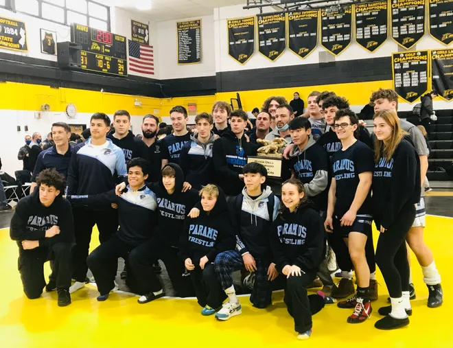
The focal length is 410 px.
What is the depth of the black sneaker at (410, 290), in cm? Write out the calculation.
Edge pixels: (387, 298), (415, 293)
Physical size across the view ≈ 27.2 cm
Apparent size = √((415 - 387)² + (298 - 293)²) = 28 px
Distance from the camera = focal length · physical size / apparent size = 410 · 27.2 / 28 = 398.3 cm
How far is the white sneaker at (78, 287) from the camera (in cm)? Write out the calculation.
Edge pixels: (69, 291), (85, 282)
Physical size across the view ≈ 19.4 cm
Apparent size = √((85 - 69)² + (291 - 282)²) = 18 px
Distance from the camera = focal length · physical size / apparent size = 410 · 19.4 / 18 = 441.9 cm
